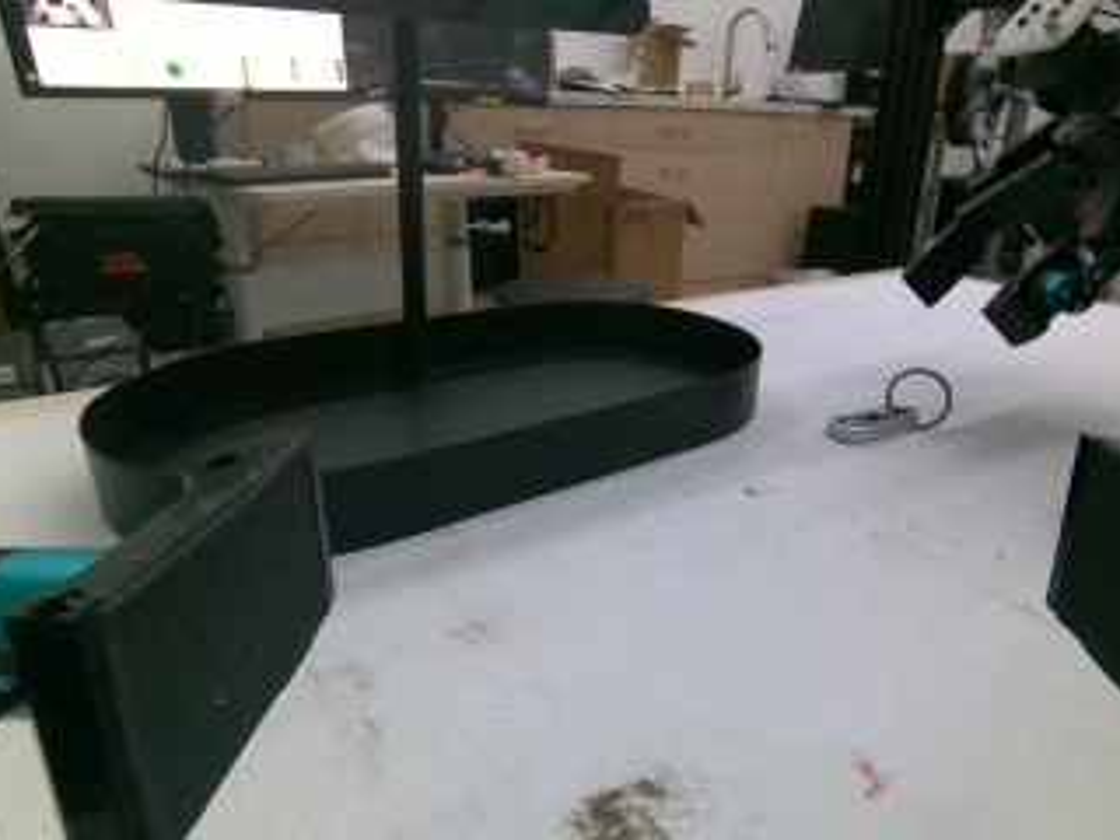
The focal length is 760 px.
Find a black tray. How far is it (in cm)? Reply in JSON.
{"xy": [474, 411], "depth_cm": 36.8}
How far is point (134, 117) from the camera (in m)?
2.610
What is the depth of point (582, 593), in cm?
23.3
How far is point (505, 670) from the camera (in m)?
0.199
